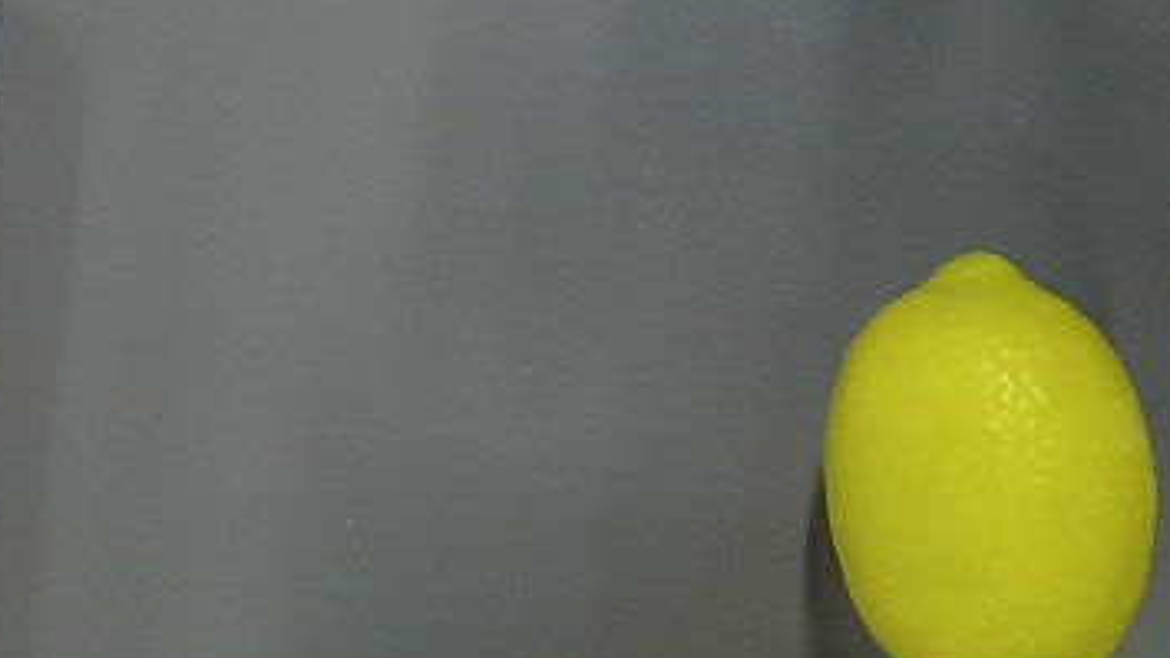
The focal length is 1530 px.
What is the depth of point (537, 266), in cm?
36.2
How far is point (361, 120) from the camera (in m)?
0.372
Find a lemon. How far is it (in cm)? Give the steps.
Position in the image: (993, 481)
Opposite edges: (850, 347), (1128, 626)
Apparent size = sqrt((1128 - 850)^2 + (626 - 347)^2) = 394 px
Physical size: about 7.3 cm
Distance from the camera = focal length * physical size / apparent size = 1530 * 7.3 / 394 = 28.3 cm
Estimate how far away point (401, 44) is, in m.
0.375
